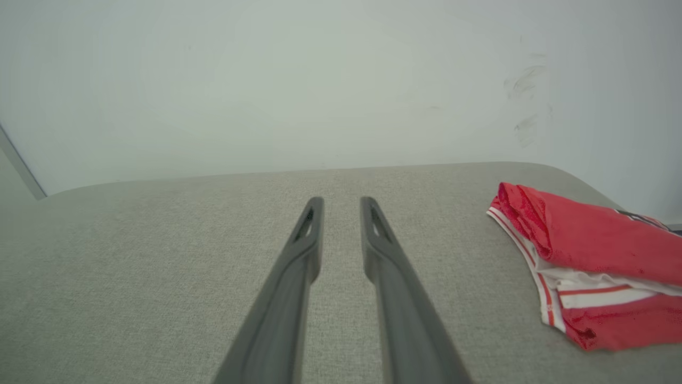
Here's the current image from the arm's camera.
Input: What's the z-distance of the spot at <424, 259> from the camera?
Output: 266 mm
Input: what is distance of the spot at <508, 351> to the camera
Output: 186 mm
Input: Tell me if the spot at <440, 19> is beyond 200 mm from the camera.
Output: Yes
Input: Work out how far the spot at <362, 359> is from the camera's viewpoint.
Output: 191 mm
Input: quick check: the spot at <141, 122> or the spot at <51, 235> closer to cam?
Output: The spot at <51, 235>
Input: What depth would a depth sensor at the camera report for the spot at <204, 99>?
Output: 637 mm
